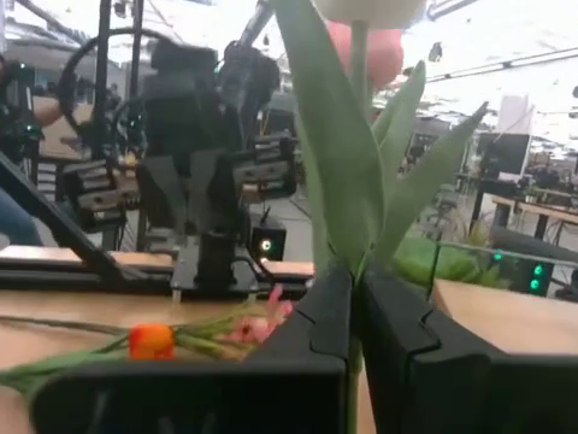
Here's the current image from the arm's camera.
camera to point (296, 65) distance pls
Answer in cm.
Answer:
10 cm.
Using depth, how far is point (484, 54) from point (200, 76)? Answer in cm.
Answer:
461 cm.
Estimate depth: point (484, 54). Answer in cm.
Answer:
404 cm.
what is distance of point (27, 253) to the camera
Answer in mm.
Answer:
648 mm.
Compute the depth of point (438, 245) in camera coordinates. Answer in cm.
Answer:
39 cm.
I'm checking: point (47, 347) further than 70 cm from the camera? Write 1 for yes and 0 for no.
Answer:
0
